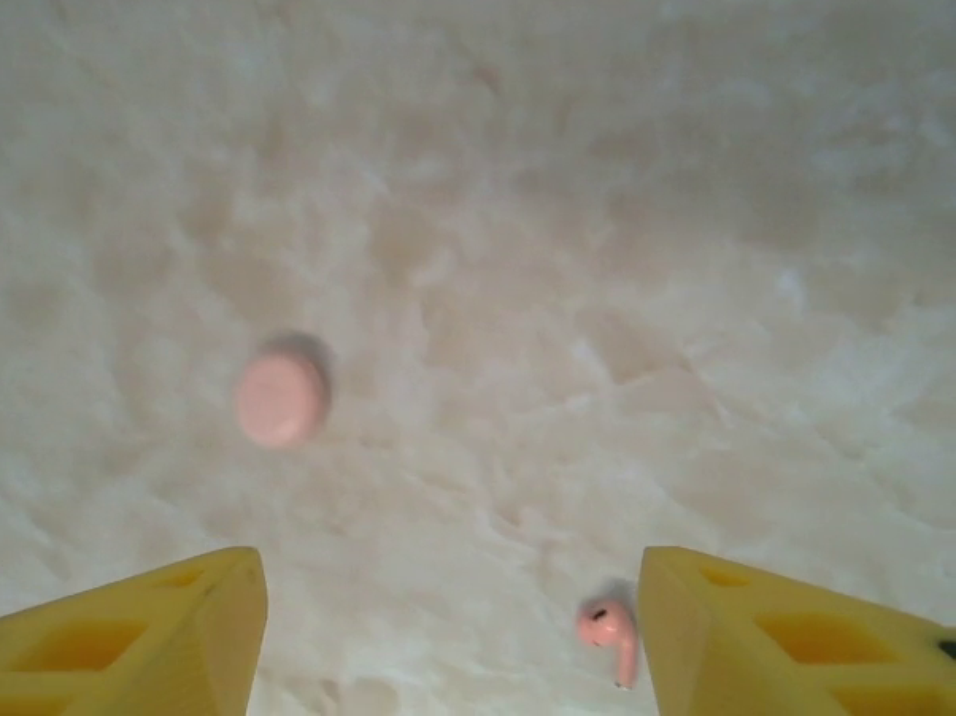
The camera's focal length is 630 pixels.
To have my jaws aim straight at the pink earbud seen at [604, 621], which way in my camera view: up or down? Reply in plain English. Answer: As shown by the wrist cam, the gripper reaches the pink earbud seen at [604, 621] in aim by moving down.
Do we move right or left to line up with the pink earbud seen at [604, 621]? Reply in plain English. Answer: In this image, the pink earbud seen at [604, 621] sits on the gripper's right.
How far ahead along the tool axis is the pink earbud seen at [604, 621] from the TCP? Reply in plain English. Answer: In the gripper's forward direction, the gap from the tips to the pink earbud seen at [604, 621] measures 0.099 meters.
